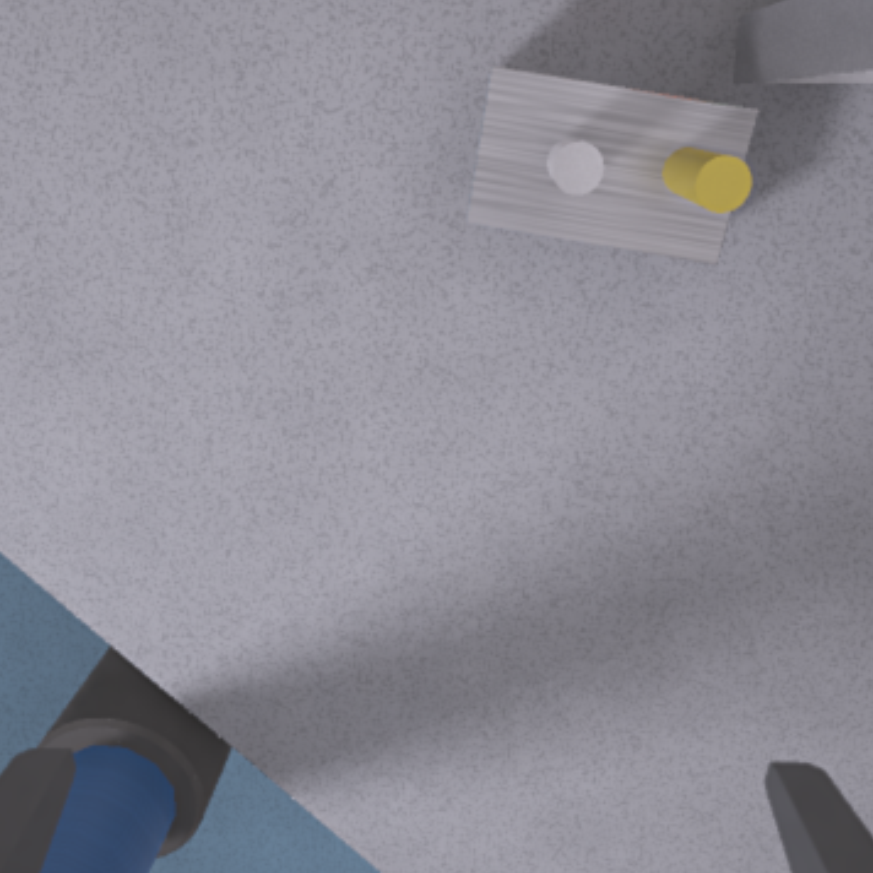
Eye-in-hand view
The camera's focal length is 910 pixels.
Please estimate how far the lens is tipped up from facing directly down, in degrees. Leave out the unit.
20

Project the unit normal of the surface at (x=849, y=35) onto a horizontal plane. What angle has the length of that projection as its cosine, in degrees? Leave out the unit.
0

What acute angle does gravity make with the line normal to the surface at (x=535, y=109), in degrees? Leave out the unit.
0

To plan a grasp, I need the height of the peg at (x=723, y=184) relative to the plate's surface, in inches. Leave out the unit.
2

